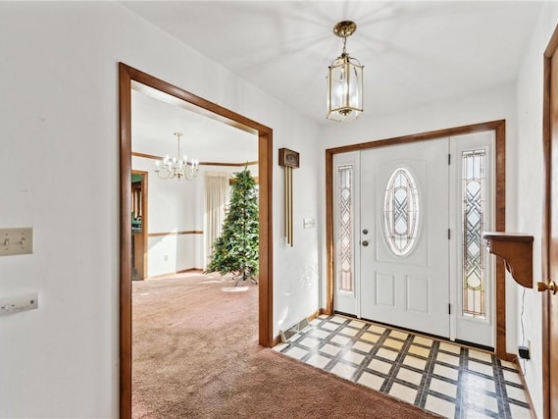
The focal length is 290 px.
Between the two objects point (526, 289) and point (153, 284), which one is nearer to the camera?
point (526, 289)

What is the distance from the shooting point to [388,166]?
10.3 feet

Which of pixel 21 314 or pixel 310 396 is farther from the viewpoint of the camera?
pixel 310 396

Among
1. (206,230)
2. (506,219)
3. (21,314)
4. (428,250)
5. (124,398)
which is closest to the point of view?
(21,314)

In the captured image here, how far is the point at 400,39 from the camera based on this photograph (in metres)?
1.87

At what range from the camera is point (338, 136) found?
3.47 m

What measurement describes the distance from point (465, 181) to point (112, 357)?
311 centimetres

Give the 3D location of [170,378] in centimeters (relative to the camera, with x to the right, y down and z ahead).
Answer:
(-83, 128, 221)

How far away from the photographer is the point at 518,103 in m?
2.34

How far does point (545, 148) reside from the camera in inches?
57.1

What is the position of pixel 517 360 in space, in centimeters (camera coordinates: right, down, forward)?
(195, 124, 231)

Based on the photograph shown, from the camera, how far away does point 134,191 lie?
5.90 meters

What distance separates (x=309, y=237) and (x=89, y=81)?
249 centimetres

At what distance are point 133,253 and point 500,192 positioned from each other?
5.90m

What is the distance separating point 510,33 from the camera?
1.78 meters

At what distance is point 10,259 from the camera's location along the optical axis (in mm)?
1245

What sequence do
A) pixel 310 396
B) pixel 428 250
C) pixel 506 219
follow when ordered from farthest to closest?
pixel 428 250
pixel 506 219
pixel 310 396

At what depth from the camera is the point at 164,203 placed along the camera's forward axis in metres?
5.84

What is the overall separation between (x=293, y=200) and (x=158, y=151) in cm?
341

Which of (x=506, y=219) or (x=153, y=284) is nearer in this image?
(x=506, y=219)

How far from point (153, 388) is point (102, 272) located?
1.10 m

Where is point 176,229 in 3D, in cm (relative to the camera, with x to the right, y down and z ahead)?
(-214, 41, 607)

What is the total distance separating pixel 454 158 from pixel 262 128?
1.89 meters
